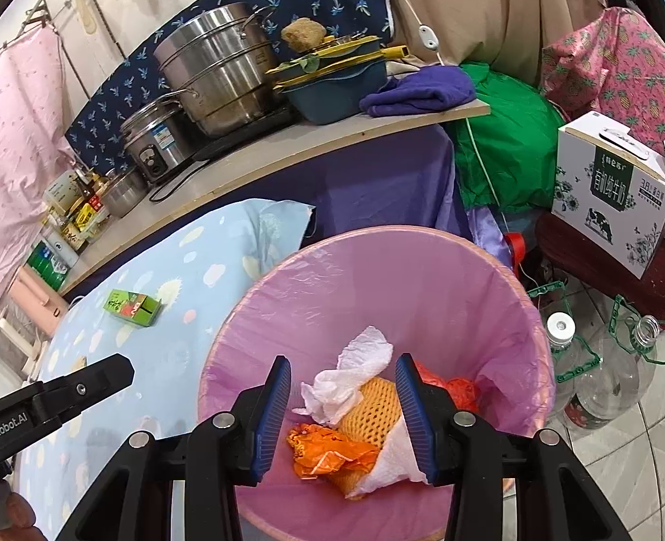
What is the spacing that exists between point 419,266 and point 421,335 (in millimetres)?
77

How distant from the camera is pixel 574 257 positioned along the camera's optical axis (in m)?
0.480

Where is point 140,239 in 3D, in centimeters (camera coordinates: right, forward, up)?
(-42.9, 55.7, 7.7)

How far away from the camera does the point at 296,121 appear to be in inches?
25.03

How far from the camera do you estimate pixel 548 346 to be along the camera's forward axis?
0.127 metres

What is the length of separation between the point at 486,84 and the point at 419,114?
15.63 inches

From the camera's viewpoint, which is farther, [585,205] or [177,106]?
[177,106]

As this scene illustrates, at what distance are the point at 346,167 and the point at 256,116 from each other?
11.02 inches

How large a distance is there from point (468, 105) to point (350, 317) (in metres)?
0.387

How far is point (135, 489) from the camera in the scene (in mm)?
43

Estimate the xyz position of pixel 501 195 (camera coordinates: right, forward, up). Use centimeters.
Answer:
(37.1, 56.4, 17.3)

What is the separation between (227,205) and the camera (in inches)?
19.82

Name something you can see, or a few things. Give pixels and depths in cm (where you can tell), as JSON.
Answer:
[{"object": "green carton", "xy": [132, 306], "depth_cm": 33.5}, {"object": "white milk box", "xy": [616, 194]}, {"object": "pink bag", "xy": [321, 299], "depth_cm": 28.5}]

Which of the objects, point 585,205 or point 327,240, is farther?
point 585,205

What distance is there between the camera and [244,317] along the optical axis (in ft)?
0.827

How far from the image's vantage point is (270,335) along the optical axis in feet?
0.876

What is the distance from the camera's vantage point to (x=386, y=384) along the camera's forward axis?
0.930 ft

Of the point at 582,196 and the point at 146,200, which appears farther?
the point at 146,200
